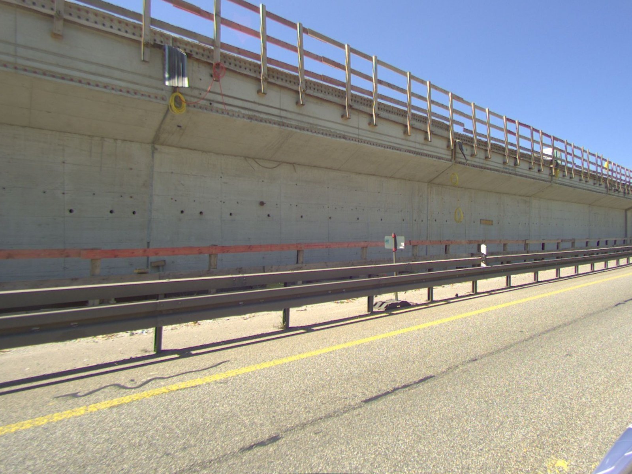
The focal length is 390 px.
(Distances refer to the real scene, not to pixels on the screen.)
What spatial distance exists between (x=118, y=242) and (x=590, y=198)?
2884 centimetres

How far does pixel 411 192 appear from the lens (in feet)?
47.5

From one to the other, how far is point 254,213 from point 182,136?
2593 mm

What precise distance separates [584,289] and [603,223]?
2356 centimetres

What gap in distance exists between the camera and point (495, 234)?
60.5ft

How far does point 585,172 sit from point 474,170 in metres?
12.2

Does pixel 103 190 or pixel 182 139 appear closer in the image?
pixel 103 190

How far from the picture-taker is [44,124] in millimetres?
7434

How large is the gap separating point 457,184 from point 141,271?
1332 centimetres

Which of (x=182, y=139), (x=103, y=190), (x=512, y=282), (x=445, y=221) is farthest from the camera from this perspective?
(x=445, y=221)

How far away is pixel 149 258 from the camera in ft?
28.7

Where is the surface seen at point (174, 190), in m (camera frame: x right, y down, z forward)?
(-3.23, -1.03, 9.06)

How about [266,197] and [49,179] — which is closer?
[49,179]

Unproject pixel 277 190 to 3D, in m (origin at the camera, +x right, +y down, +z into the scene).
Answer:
(-1.05, -1.22, 10.81)

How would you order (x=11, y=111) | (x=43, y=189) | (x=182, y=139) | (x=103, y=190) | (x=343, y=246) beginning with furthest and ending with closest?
(x=343, y=246) > (x=182, y=139) > (x=103, y=190) > (x=43, y=189) > (x=11, y=111)

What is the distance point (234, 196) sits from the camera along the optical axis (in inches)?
394

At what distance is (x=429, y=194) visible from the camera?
15177 millimetres

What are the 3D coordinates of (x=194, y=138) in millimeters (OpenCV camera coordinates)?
(-2752, -2167, 8992)

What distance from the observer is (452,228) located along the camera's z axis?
16229mm

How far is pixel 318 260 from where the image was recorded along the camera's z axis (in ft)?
38.3

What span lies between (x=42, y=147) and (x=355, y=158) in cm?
778

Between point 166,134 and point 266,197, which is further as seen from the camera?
point 266,197

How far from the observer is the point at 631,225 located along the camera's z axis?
33535 millimetres
